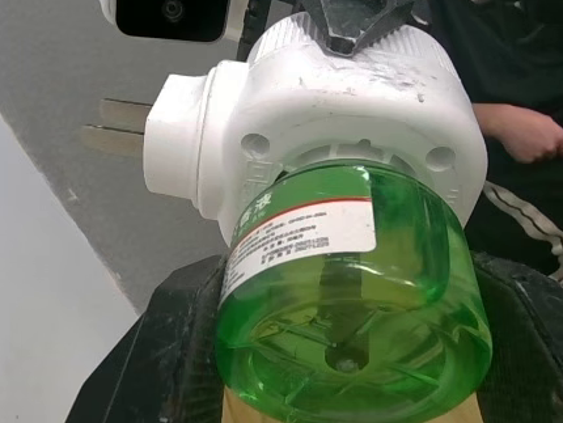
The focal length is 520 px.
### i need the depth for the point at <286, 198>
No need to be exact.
Around 8 centimetres.

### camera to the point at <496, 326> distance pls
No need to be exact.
Around 8 centimetres.

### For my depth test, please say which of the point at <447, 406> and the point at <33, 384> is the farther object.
The point at <33, 384>.

